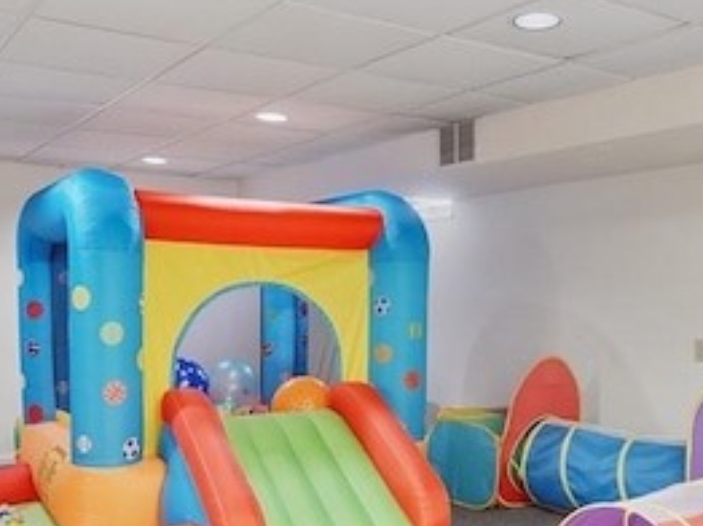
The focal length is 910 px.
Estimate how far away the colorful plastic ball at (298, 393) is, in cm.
549.2
